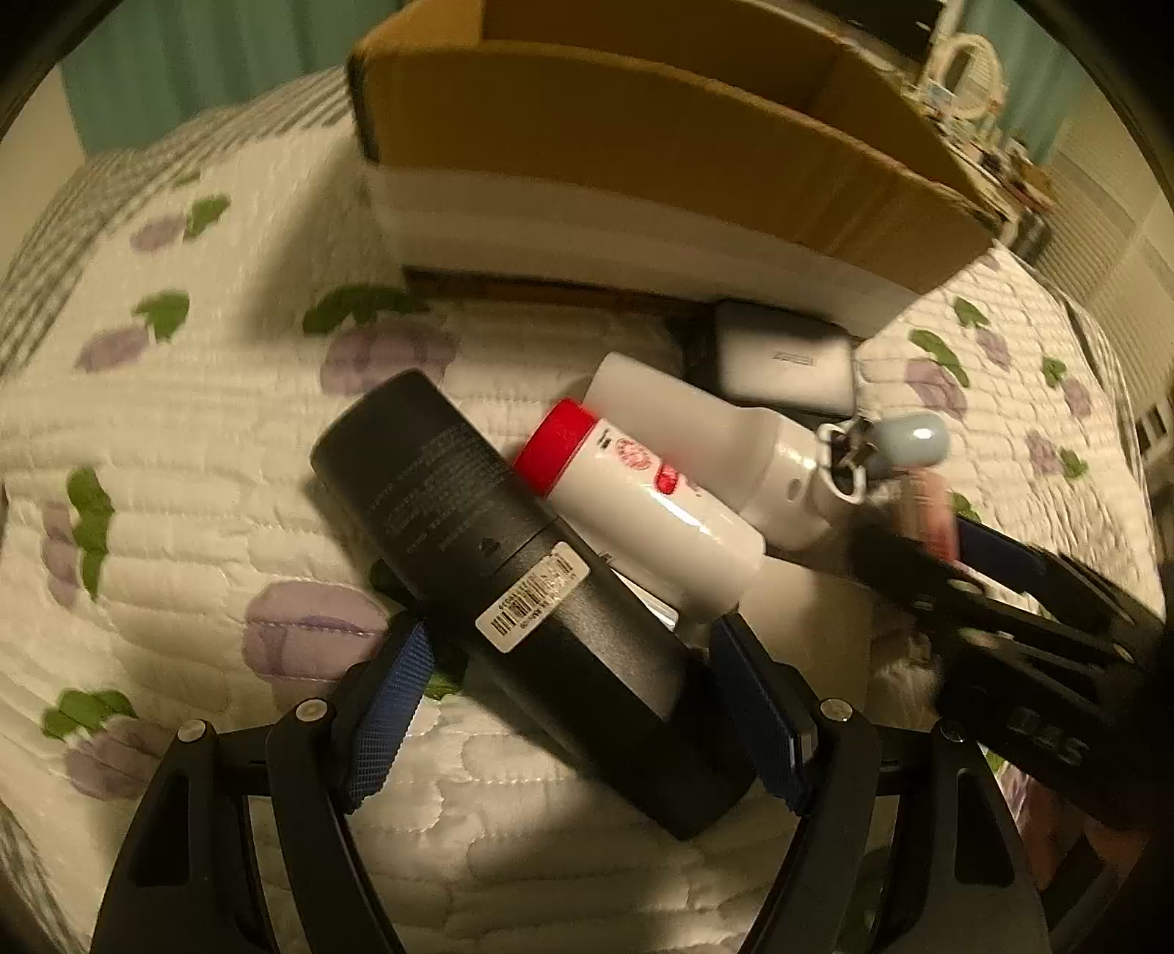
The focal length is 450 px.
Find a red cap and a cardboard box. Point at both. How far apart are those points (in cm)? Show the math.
Red cap: pixel (564, 428), depth ≈ 11.9 cm
Cardboard box: pixel (698, 150), depth ≈ 8.4 cm
Difference across the image ≈ 7.6 cm
Depth difference = 11.9 - 8.4 = 3.5 cm
Total distance = √(difference across the image² + depth difference²) = √(7.6² + 3.5²) = 8.4 cm
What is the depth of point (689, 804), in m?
0.091
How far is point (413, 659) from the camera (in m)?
0.096
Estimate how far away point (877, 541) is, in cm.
11.2
